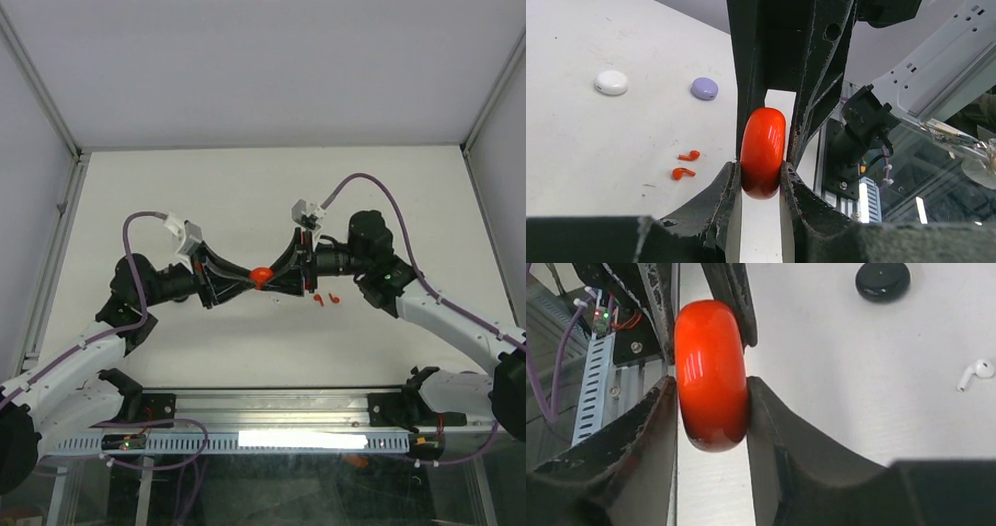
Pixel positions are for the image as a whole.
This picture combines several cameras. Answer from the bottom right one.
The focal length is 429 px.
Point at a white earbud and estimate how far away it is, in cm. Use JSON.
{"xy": [976, 372], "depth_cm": 33.3}
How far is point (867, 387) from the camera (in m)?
0.37
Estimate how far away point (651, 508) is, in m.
0.09
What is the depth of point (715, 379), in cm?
11.8
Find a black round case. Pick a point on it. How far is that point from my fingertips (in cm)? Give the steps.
Where the fingertips would meet: pixel (711, 384), depth ≈ 14.9 cm
Black round case: pixel (882, 278), depth ≈ 39.9 cm
Ahead = object depth - fingertip depth = 39.9 - 14.9 = 25.0 cm
Right of the fingertips ≈ 15.8 cm
Down from the fingertips ≈ -7.0 cm
Total distance = sqrt(ahead^2 + right^2 + down^2) = sqrt(25.0^2 + 15.8^2 + (-7.0)^2) = 30.4 cm
